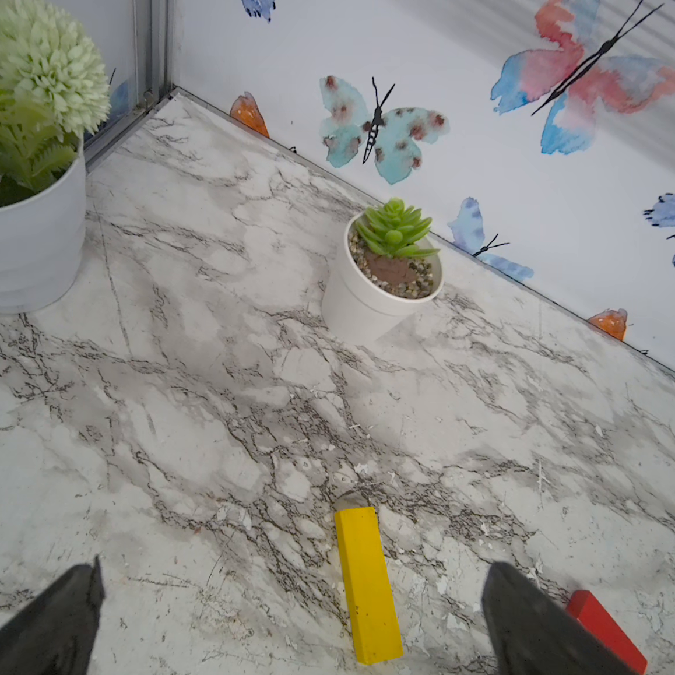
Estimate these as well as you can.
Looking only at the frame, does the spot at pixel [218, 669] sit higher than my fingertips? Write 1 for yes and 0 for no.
0
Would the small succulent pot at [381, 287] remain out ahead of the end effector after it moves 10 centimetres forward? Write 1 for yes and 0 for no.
1
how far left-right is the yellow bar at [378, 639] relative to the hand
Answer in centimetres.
6.3 centimetres to the right
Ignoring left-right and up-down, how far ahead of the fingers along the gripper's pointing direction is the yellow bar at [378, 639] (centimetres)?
9.2 centimetres
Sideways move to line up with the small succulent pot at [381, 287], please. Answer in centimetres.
8.0 centimetres to the right
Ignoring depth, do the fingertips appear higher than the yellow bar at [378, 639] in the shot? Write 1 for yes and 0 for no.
1
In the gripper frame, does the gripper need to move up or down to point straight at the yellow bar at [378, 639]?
Down
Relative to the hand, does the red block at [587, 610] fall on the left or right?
Right
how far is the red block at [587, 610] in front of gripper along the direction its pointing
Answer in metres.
0.132 metres
